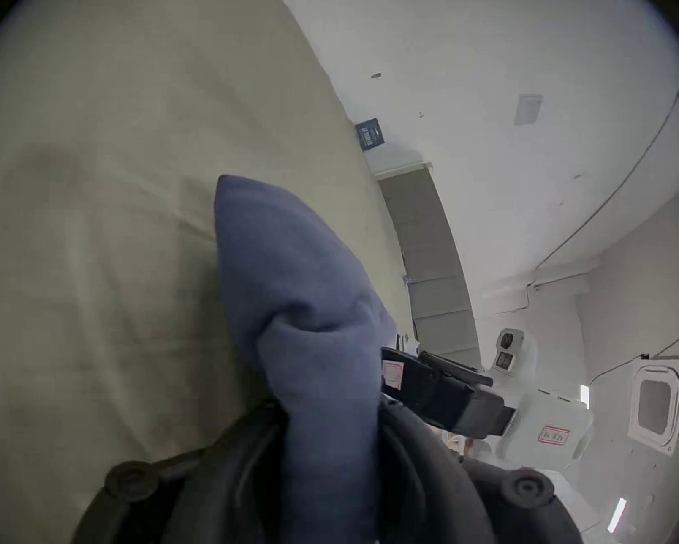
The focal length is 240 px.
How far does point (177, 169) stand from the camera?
0.274ft

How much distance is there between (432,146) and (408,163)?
17.4 cm

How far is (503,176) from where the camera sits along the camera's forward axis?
4.549ft

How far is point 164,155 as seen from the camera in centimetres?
7.7

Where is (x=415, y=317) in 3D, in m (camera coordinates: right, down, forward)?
(0.326, 0.192, 0.983)

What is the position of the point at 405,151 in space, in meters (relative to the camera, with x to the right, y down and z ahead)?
(0.366, -0.674, 1.204)

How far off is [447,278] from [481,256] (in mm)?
2251

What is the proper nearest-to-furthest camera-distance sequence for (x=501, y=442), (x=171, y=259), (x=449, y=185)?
1. (x=171, y=259)
2. (x=501, y=442)
3. (x=449, y=185)

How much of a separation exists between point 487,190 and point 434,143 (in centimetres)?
70.3

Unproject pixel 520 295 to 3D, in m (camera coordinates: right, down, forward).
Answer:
(4.458, 0.489, 4.807)

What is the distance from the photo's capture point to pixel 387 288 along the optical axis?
61.2 centimetres

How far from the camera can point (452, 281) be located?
39.12 inches

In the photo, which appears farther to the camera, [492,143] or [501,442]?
[492,143]

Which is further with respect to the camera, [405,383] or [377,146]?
[377,146]

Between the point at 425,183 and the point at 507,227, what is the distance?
155.4 cm

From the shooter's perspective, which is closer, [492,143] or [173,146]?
[173,146]

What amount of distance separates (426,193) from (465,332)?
0.718 m

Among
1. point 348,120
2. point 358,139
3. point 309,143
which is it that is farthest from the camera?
point 358,139

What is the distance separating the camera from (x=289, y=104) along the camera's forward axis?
0.786 ft

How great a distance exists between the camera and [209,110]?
0.107m

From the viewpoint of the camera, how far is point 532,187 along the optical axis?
57.56 inches

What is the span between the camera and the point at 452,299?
38.13 inches

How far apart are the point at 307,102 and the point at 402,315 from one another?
0.670 m
